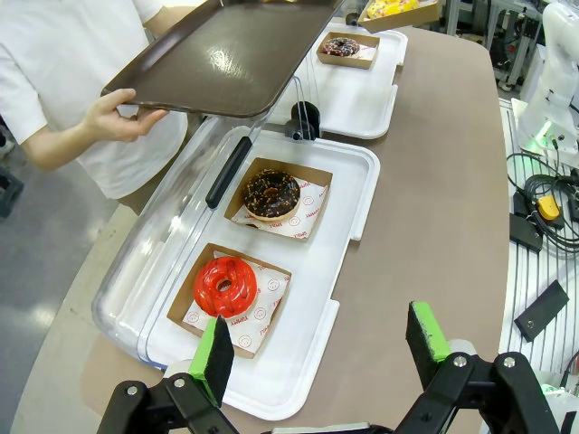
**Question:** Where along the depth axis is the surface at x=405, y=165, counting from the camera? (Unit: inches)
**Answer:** About 22.2 inches from the camera.

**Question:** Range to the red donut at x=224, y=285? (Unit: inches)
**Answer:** That's 17.9 inches.

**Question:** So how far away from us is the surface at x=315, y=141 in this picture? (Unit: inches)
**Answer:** It's 22.9 inches away.

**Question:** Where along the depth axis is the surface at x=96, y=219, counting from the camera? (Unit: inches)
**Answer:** That's 66.0 inches.

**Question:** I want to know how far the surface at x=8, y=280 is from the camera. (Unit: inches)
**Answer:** Close to 60.6 inches.

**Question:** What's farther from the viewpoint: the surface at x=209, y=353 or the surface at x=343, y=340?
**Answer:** The surface at x=343, y=340 is farther.

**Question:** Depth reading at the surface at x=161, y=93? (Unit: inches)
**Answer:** It's roughly 16.5 inches from the lens.

